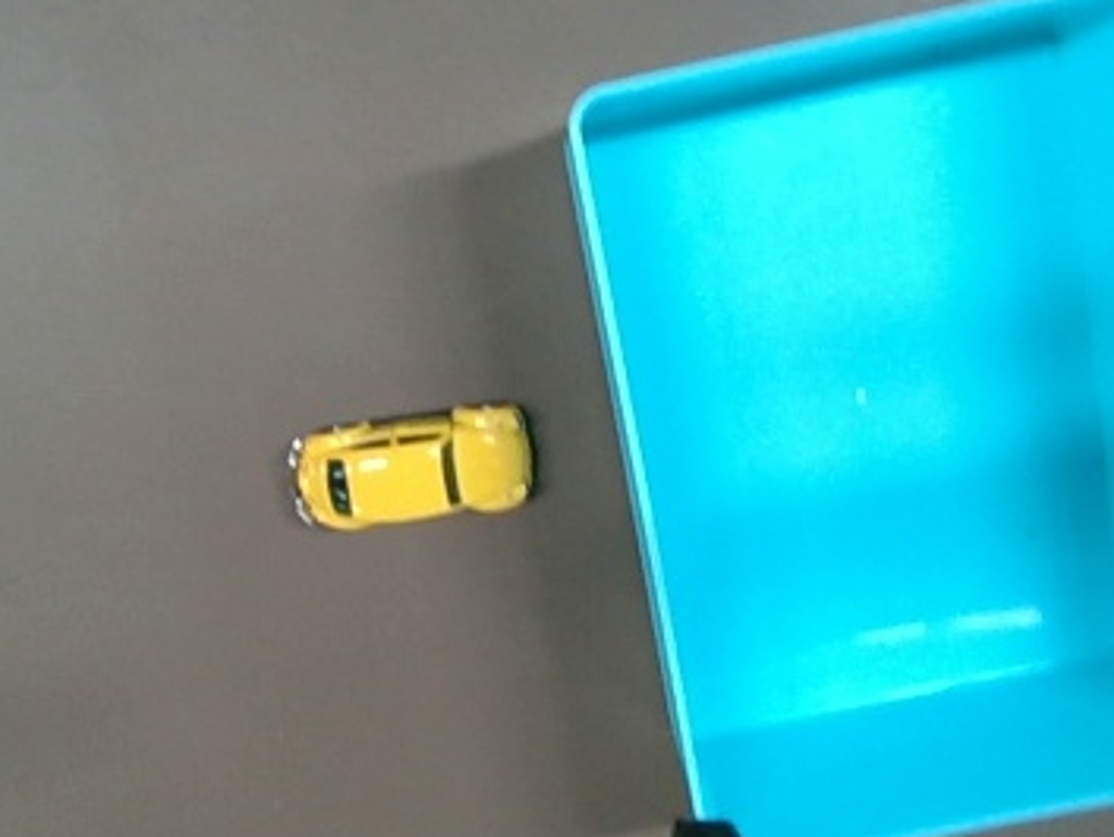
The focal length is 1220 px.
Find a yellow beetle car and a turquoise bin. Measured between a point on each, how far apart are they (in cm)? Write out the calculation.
Yellow beetle car: pixel (407, 470), depth ~ 53.0 cm
Turquoise bin: pixel (933, 416), depth ~ 55.3 cm
Offset across the image ~ 24.0 cm
Depth offset = 55.3 - 53.0 = 2.3 cm
Straight-line distance = sqrt(offset across the image**2 + depth offset**2) = sqrt(24.0**2 + 2.3**2) = 24.1 cm
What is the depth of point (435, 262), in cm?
54.3
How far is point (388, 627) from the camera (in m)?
0.576
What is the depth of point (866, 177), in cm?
53.2
